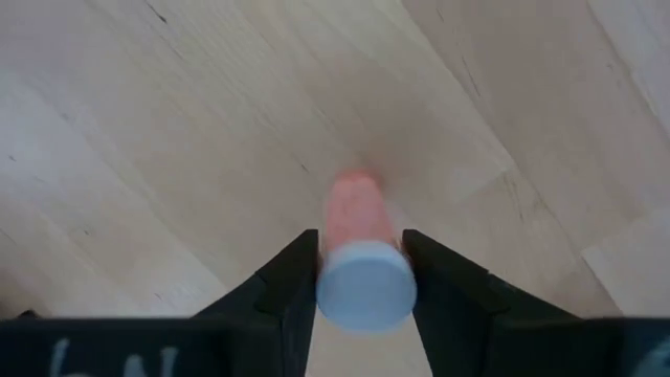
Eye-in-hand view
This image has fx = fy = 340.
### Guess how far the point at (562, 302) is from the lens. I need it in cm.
14.7

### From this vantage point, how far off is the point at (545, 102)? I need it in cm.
12.4

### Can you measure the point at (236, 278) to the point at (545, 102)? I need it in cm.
15.3

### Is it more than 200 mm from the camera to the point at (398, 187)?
no

